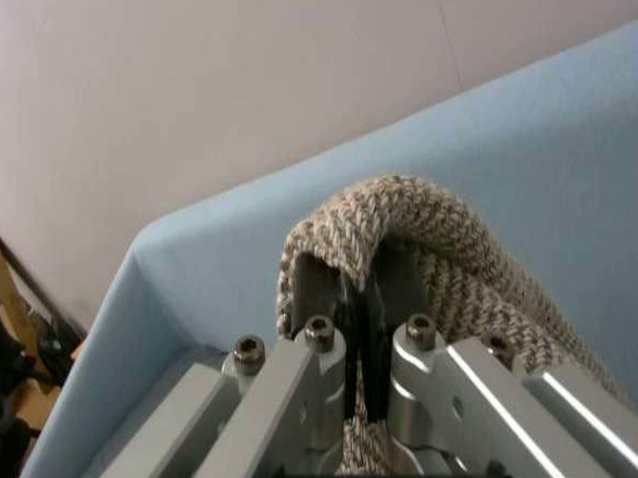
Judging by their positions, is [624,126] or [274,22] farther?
[274,22]

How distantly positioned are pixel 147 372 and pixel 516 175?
120.8 centimetres

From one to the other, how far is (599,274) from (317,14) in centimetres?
51.9

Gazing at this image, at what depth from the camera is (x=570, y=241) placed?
0.431 m

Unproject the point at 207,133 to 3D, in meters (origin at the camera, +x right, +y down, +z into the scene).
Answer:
(-0.293, -0.208, 0.923)

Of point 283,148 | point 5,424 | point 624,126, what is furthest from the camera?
point 5,424

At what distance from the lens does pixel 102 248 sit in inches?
65.37

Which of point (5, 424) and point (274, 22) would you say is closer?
point (274, 22)

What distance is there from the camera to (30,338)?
2247 millimetres

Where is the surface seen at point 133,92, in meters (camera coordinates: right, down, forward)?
(-0.532, -0.314, 1.001)

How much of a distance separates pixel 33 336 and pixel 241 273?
2221 mm

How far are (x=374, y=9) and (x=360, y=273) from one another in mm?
558

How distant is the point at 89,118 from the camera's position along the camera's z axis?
3.881 feet

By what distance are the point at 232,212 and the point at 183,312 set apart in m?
0.518

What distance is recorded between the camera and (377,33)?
0.594m

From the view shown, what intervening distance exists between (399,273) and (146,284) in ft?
4.202

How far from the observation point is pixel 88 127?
1212 mm

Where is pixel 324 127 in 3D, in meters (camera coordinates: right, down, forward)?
(0.011, -0.172, 0.733)

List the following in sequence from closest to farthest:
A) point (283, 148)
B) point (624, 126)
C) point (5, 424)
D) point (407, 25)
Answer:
point (624, 126), point (407, 25), point (283, 148), point (5, 424)

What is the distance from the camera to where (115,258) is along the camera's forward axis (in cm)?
164.7

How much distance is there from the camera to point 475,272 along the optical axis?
0.430 ft

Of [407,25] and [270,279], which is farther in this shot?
[270,279]

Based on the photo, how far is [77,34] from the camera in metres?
1.003
